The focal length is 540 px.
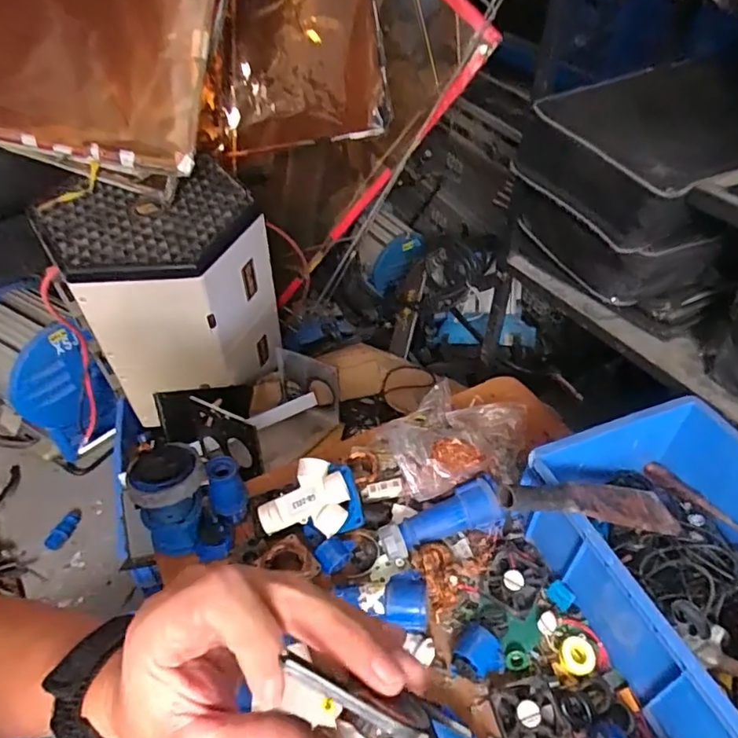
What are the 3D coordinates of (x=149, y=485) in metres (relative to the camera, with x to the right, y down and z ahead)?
(-0.323, 0.172, 0.818)

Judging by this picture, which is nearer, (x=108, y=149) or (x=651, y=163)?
(x=651, y=163)

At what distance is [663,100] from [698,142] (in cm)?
11.2

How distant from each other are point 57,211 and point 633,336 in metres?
1.271

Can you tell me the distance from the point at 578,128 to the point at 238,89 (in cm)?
98.8

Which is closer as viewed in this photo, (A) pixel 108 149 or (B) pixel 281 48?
(A) pixel 108 149

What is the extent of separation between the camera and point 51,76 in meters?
1.252

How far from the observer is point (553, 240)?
1096mm

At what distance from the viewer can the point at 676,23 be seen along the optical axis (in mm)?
1233

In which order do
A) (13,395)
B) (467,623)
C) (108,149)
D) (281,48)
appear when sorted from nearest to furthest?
(467,623) → (108,149) → (281,48) → (13,395)

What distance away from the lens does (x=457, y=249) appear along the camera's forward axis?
1.676 meters

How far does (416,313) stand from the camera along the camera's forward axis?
1.829 m

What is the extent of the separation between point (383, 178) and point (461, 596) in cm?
121.8

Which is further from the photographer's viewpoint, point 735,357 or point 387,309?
point 387,309

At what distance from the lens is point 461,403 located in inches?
46.19

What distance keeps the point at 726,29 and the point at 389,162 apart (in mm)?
900

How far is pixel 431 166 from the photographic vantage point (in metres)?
2.023

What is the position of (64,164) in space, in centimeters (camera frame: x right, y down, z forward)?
(-72.4, -48.7, 131.4)

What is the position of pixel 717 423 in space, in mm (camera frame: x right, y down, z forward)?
(584, 91, 889)

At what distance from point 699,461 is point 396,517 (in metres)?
0.540

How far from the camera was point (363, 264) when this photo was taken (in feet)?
7.264

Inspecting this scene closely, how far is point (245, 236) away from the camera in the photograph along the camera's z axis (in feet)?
4.146

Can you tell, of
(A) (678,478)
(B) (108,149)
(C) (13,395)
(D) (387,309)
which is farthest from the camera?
(D) (387,309)
